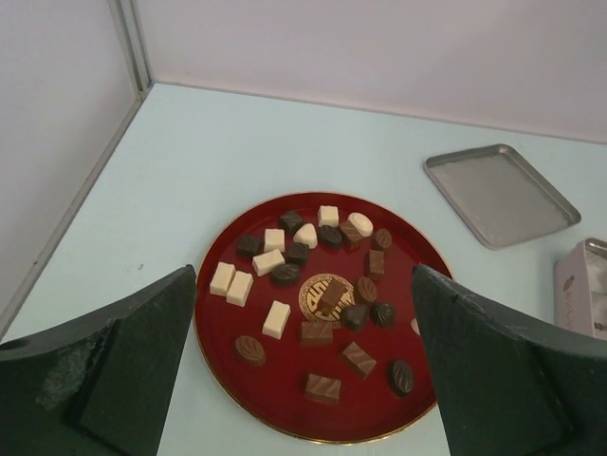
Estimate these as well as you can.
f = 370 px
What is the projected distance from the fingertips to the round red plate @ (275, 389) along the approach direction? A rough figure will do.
3 centimetres
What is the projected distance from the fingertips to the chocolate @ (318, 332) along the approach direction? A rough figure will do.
8 centimetres
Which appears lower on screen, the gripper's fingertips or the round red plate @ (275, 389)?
The round red plate @ (275, 389)
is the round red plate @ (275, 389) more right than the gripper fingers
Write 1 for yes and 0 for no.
0
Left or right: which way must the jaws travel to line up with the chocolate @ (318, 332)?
Right
